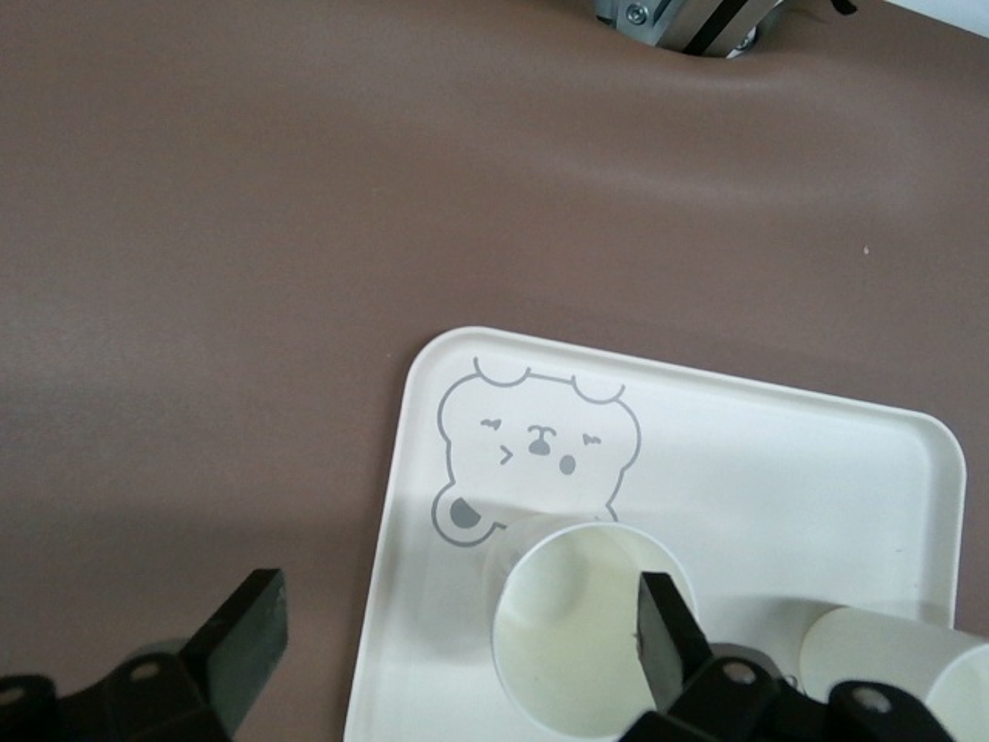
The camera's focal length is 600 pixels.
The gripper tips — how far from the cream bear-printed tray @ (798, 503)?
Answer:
approx. 23 cm
